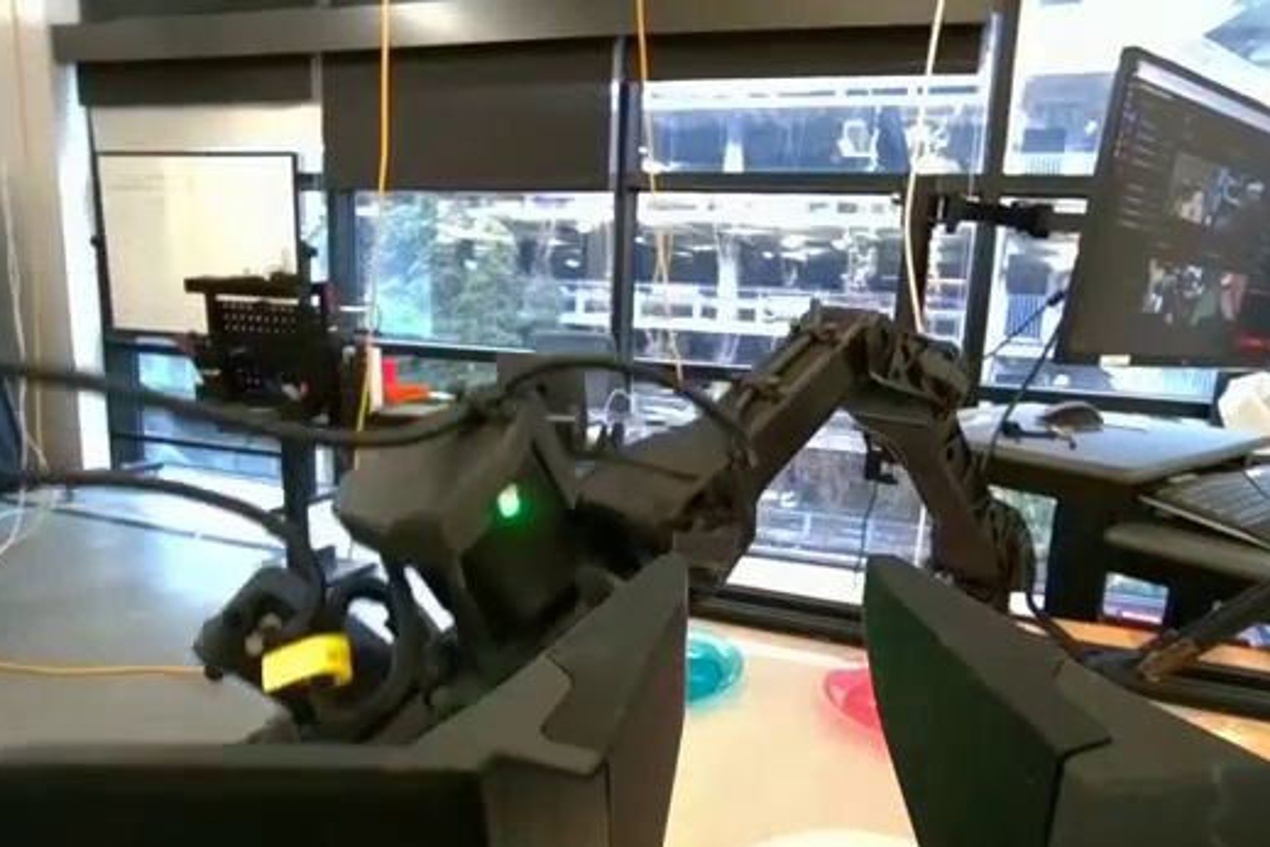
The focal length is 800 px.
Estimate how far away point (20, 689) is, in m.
2.148
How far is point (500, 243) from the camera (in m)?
3.539
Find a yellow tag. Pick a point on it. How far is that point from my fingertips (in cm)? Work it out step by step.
Where the fingertips would meet: pixel (773, 587), depth ≈ 11.0 cm
Yellow tag: pixel (314, 657), depth ≈ 27.1 cm
Forward = object depth − fingertip depth = 27.1 − 11.0 = 16.1 cm
Right of the fingertips ≈ -14.3 cm
Down from the fingertips ≈ 5.3 cm
Straight-line distance = √(forward² + right² + down²) = √(16.1² + (-14.3)² + 5.3²) = 22.2 cm
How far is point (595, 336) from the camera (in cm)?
354.3
